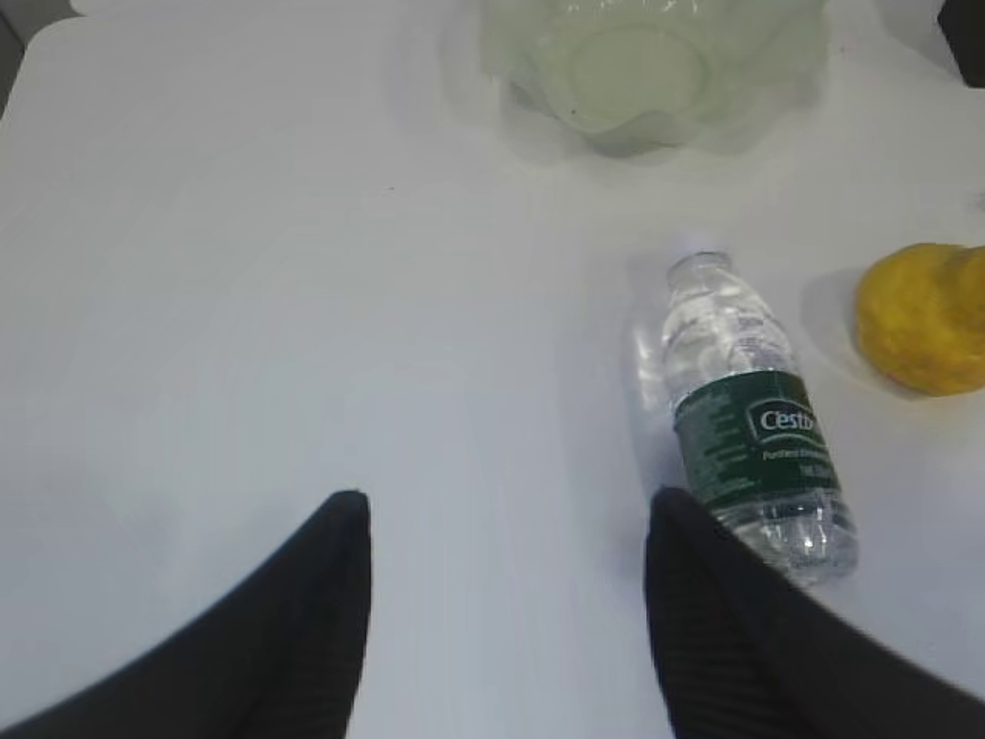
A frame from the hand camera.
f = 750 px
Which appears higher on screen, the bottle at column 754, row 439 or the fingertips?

The bottle at column 754, row 439

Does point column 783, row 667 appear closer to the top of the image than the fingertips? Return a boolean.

False

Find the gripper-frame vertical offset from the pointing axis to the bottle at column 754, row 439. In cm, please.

down: 7.9

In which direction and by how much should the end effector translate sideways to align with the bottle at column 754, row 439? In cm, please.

right: 10.7

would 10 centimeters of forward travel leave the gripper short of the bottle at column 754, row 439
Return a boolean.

True

